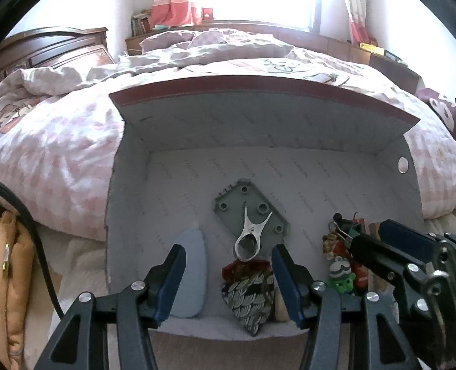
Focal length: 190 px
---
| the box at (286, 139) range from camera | 17.9 cm |
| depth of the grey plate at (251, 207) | 16.5 cm |
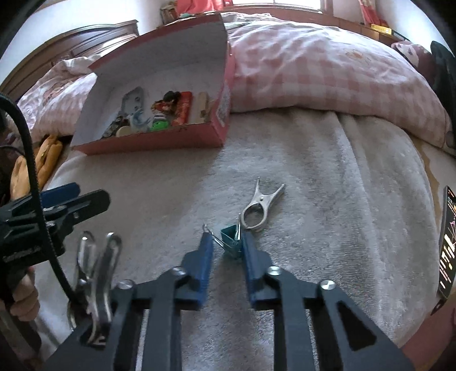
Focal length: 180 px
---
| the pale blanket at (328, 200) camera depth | 13.3 cm |
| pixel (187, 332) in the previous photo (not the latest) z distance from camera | 9.8 cm |
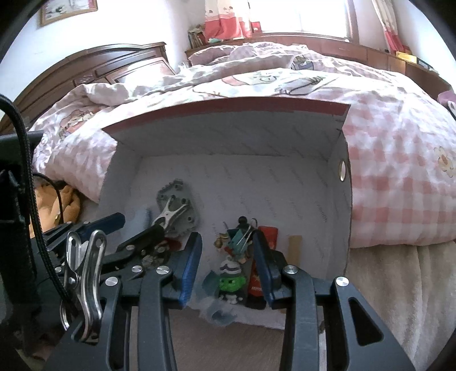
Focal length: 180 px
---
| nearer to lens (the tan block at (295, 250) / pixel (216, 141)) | The tan block at (295, 250) |
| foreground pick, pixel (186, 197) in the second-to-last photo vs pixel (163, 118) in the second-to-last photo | Pixel (186, 197) in the second-to-last photo |
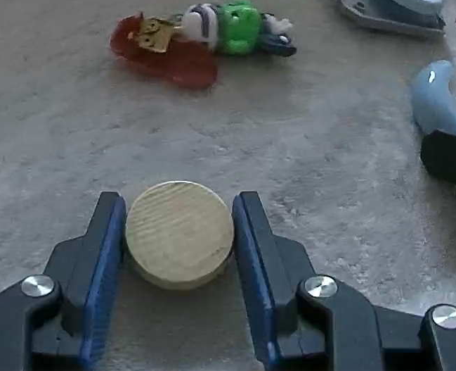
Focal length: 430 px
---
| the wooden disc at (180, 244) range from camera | 11.5 cm |
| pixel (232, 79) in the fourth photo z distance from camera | 16.3 cm |
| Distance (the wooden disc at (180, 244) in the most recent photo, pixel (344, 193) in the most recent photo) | 6.4 cm |
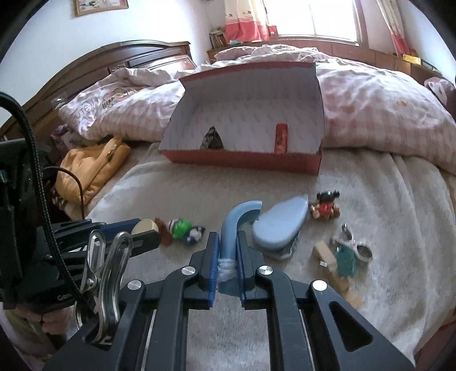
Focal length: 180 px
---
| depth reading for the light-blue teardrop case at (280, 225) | 16.1 cm |
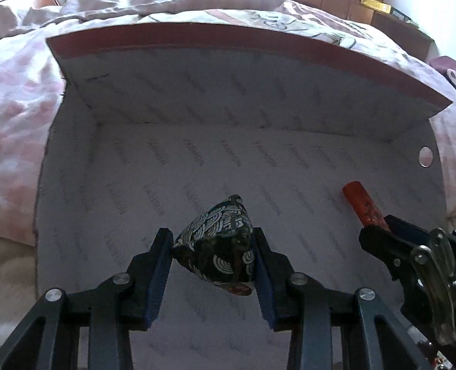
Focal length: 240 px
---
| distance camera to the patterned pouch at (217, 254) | 9.1 cm |
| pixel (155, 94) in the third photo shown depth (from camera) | 41.1 cm |
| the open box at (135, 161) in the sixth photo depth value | 15.4 cm |
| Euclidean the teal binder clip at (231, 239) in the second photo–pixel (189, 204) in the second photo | 6.1 cm |
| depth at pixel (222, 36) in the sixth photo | 9.0 cm |
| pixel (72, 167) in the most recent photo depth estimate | 12.1 cm |
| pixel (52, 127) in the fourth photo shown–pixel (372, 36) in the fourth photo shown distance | 14.9 cm |
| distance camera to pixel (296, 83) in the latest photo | 12.5 cm |
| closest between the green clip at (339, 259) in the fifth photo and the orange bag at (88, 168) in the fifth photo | The green clip |
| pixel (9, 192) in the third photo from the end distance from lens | 12.7 cm |
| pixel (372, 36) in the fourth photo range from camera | 19.1 cm |
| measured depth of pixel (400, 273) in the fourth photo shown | 13.8 cm |
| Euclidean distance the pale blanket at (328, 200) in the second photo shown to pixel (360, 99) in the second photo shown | 16.7 cm |
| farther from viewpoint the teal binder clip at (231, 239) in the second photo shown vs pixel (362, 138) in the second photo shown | Pixel (362, 138) in the second photo shown |
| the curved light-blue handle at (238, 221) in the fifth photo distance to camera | 12.1 cm |
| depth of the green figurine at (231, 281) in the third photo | 14.6 cm |
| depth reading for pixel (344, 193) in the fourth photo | 14.8 cm |
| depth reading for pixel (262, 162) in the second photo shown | 17.4 cm |
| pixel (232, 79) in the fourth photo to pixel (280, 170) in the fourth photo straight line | 4.2 cm |
